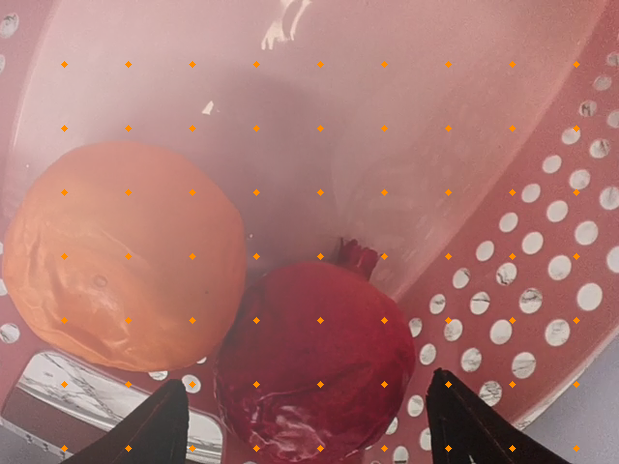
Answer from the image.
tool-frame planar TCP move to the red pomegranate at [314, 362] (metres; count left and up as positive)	(-0.002, +0.018)
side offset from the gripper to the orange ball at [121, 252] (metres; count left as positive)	+0.041
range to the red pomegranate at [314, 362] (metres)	0.086
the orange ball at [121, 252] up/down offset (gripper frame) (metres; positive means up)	+0.054
